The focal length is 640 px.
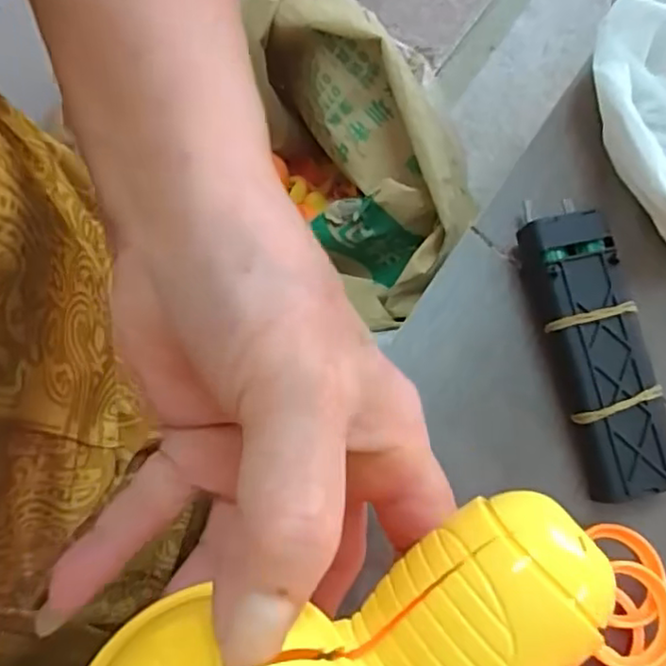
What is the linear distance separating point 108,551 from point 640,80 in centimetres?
26.3

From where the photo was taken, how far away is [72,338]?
216 millimetres

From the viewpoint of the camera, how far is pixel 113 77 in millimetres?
158

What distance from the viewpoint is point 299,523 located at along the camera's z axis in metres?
0.113

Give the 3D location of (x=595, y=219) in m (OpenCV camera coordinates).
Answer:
(0.100, -0.043, 0.245)

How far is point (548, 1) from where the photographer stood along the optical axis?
4.077 feet

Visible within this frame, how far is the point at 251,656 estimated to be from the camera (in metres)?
0.115

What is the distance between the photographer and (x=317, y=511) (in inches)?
4.55

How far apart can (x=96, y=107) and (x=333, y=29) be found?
1.793 ft

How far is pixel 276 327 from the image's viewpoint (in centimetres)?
12.6

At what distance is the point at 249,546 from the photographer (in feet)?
0.376

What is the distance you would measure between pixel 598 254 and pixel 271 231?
0.155 meters

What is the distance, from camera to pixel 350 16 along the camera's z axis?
644 mm

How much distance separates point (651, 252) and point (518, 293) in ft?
0.195

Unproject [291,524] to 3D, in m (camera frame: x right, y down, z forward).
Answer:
(-0.007, 0.034, 0.113)

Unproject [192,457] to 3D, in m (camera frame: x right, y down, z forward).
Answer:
(-0.038, 0.033, 0.172)
